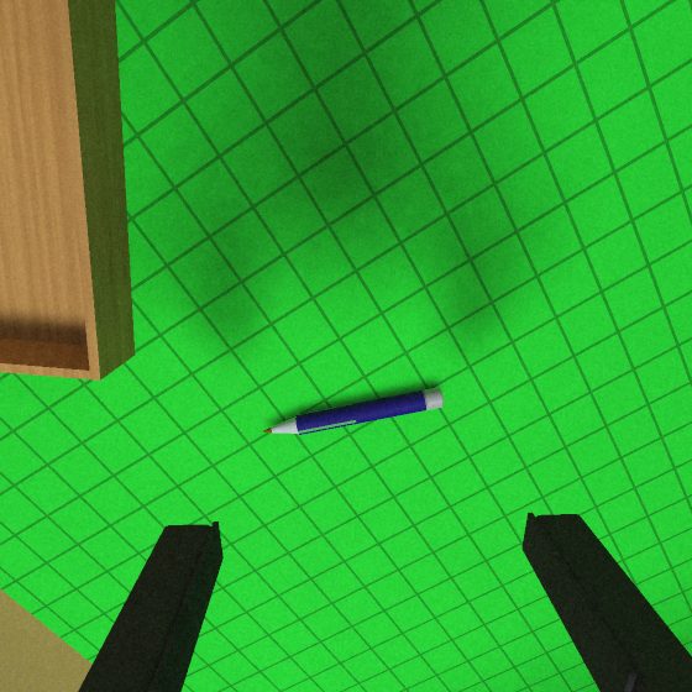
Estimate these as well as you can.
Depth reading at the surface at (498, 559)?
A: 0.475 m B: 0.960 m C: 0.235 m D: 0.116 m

C

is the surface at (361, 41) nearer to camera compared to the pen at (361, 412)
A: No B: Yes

B

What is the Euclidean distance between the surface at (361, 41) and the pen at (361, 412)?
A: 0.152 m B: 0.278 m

A

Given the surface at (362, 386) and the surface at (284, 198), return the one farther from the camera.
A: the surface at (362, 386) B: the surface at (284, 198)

A

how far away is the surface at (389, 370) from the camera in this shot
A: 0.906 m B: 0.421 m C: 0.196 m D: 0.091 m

C

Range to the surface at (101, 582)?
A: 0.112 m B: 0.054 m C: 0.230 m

C

